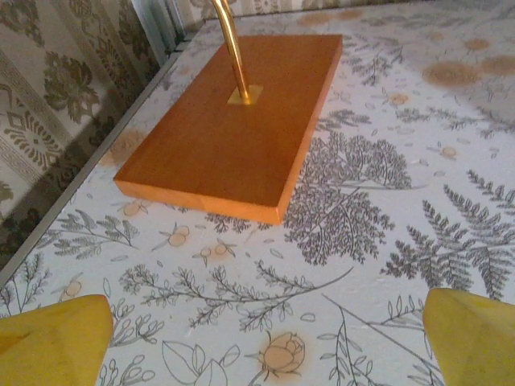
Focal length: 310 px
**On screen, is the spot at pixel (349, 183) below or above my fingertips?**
above

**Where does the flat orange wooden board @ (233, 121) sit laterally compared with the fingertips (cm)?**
2 centimeters left

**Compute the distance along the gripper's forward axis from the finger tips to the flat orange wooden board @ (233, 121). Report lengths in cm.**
~16 centimeters

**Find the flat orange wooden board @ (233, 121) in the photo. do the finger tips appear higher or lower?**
lower

